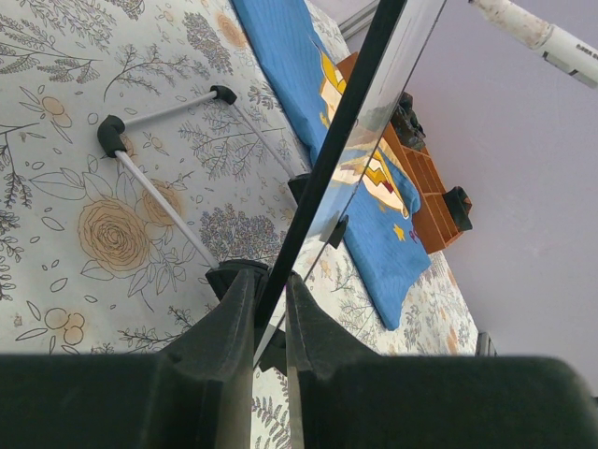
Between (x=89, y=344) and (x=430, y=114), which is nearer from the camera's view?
(x=89, y=344)

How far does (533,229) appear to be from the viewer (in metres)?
0.819

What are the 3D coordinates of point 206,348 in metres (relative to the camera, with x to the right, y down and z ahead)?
(-0.018, 0.024, 0.077)

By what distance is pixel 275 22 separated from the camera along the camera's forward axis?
1.581ft

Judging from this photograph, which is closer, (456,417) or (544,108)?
(456,417)

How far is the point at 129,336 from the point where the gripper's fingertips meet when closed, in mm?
82

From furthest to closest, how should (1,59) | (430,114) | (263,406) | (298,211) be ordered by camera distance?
(430,114), (263,406), (1,59), (298,211)

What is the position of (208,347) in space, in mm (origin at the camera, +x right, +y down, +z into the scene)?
(-18, 24, 77)

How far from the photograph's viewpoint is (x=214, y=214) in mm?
268

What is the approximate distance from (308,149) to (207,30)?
0.512 feet

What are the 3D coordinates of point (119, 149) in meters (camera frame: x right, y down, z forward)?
(-0.098, -0.041, 0.213)

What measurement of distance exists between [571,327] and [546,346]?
0.061 m

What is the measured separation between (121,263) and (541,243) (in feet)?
2.770

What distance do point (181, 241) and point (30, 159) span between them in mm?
88

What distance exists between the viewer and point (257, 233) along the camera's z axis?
0.302 meters

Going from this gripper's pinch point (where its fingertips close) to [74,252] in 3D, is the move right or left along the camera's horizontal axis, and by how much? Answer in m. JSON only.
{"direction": "left", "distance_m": 0.091}

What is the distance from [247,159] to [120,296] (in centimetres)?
17.7

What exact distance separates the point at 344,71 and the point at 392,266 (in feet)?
1.185

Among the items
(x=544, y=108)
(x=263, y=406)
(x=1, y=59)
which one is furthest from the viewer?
(x=544, y=108)

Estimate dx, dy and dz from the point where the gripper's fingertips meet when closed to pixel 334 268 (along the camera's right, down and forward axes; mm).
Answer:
(43, 22, 236)

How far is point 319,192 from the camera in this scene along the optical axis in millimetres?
117

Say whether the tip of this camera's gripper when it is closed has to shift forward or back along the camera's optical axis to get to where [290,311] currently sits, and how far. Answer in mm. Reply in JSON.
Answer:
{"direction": "back", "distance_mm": 44}

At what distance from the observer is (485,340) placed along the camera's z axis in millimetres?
840

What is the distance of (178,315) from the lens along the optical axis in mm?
210

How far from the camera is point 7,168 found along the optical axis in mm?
163

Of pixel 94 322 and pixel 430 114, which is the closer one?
pixel 94 322

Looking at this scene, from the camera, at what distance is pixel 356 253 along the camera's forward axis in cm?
42.8
